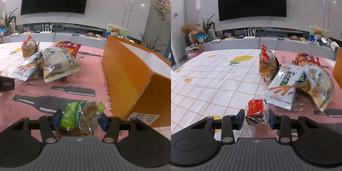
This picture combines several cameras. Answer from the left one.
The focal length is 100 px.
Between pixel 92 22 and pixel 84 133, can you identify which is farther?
pixel 92 22

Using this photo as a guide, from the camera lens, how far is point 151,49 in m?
1.464

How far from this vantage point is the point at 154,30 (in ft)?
4.562

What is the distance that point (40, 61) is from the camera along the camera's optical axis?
0.199 metres

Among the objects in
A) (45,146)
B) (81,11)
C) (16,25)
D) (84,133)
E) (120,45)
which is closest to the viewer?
(45,146)

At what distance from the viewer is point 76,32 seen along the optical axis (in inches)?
63.38

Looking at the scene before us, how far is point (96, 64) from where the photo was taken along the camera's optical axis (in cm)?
35.1

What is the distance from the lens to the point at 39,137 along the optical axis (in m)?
0.116

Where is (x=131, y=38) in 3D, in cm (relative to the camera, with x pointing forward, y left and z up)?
(157.9, -88.2, 90.3)

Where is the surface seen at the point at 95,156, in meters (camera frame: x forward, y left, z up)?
(0.044, -0.006, -0.039)

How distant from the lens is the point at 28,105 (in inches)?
6.13

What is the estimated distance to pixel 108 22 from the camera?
1.437 m

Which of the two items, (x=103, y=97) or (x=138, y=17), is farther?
(x=138, y=17)

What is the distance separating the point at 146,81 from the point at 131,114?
5.5 centimetres

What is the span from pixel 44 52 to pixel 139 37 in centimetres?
197.9

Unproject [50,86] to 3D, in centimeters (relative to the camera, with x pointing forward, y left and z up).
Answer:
(21.1, 7.8, -0.2)

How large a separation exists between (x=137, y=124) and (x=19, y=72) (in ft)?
0.819

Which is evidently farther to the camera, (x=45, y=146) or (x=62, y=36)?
(x=62, y=36)

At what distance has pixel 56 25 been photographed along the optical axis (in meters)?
1.458

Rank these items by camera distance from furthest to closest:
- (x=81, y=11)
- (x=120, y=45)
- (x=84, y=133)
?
1. (x=81, y=11)
2. (x=120, y=45)
3. (x=84, y=133)

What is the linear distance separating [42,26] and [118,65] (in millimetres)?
1820

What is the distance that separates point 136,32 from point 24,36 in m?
2.047

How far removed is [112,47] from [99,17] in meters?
1.569
